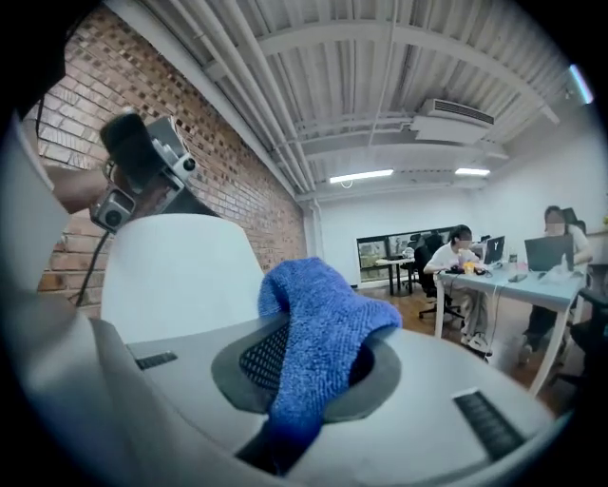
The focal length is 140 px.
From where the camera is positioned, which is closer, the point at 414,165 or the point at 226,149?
the point at 226,149

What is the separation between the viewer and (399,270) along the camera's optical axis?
9.723ft

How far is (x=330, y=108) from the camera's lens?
5.094 ft

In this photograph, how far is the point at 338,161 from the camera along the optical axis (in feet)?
9.279

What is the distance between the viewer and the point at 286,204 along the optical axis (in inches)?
106.83

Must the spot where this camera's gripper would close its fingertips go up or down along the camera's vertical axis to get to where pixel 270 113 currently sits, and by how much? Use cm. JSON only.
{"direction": "up", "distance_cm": 137.5}

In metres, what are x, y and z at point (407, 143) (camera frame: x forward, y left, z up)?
(1.813, -1.721, 1.648)

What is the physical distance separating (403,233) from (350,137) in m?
2.945

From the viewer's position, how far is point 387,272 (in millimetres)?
3698

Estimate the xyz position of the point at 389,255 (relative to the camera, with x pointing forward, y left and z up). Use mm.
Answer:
(3683, -2416, -392)

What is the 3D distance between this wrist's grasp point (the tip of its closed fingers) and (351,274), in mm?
3957

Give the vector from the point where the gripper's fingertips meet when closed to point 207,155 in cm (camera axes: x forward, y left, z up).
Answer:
(74.4, 71.0, 69.1)

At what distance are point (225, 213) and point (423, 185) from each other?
4285 mm

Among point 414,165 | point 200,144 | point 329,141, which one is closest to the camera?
point 200,144

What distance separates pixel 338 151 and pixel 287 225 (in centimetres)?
158.3

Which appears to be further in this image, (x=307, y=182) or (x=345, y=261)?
(x=345, y=261)

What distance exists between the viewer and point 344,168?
313.0 cm

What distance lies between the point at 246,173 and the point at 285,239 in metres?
1.264

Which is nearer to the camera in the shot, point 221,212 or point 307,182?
point 221,212

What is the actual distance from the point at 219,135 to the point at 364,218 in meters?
3.701

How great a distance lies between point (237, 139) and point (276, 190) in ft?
3.557

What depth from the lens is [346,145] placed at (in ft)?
6.820

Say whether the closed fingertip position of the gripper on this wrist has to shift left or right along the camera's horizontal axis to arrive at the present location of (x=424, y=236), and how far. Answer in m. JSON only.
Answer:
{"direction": "right", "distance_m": 1.718}

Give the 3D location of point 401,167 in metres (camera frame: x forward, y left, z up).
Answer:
(2.966, -2.439, 1.850)

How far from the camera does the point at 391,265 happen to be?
111.57 inches

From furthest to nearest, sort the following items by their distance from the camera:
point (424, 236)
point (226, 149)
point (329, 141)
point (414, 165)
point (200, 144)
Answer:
point (414, 165) → point (329, 141) → point (424, 236) → point (226, 149) → point (200, 144)

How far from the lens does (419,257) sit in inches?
64.02
